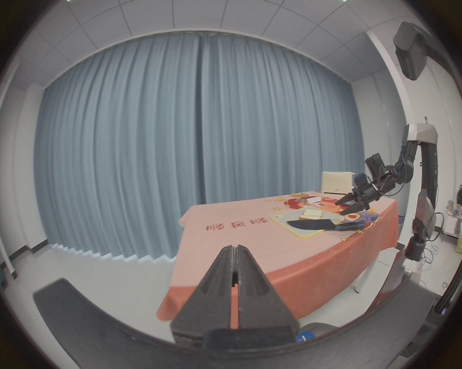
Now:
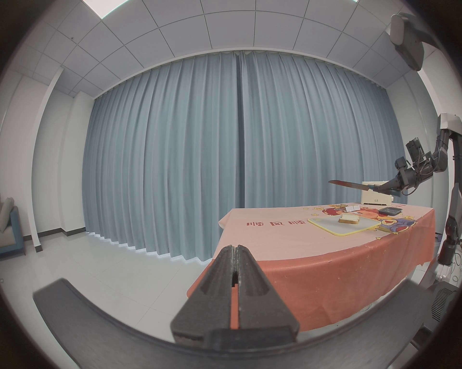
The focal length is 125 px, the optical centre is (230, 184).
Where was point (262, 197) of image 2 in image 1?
[223, 188]
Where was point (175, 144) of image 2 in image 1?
[126, 135]
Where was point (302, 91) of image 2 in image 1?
[266, 79]
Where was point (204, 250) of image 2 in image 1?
[171, 247]
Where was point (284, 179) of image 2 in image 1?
[244, 169]
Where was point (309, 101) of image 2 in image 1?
[272, 89]
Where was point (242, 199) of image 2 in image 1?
[202, 191]
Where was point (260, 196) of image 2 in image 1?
[221, 187]
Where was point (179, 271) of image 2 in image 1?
[148, 273]
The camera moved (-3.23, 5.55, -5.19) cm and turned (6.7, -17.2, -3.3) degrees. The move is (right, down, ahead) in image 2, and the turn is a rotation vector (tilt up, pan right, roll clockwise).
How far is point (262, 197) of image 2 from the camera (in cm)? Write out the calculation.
Same point in image 1: (223, 188)
Lens distortion: small
With the camera's turn undone = (223, 188) rotated by (-6.7, 17.2, 3.3) degrees = (261, 204)
Shift in y = 204 - 197 = 7 px, too small to triangulate
Depth ~ 123.0 cm
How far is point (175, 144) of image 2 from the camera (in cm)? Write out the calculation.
Same point in image 1: (126, 135)
Lens distortion: too large to triangulate
Depth ~ 130.2 cm
